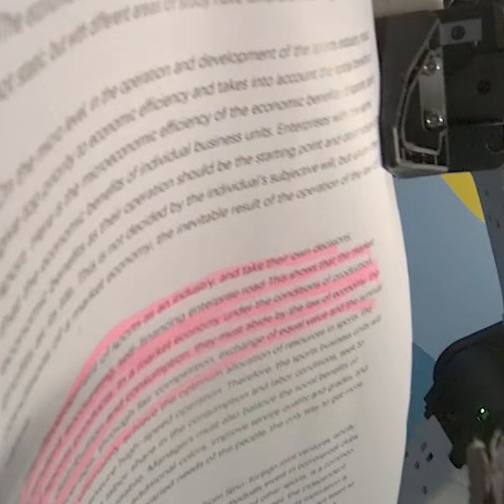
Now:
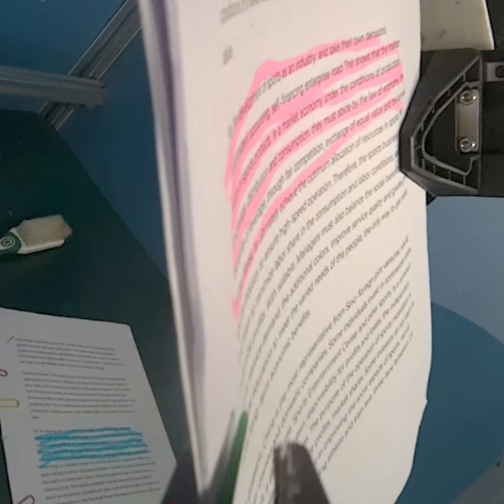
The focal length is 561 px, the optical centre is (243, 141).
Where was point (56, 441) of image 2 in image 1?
out of view
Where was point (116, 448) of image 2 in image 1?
hidden
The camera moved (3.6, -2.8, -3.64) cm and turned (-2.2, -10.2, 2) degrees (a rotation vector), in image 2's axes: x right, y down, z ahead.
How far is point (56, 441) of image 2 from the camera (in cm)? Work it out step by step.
In image 1: out of view, so can't triangulate
Depth ≈ 53.2 cm
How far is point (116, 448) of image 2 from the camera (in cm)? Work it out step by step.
In image 1: hidden, so can't triangulate
Depth ≈ 57.8 cm
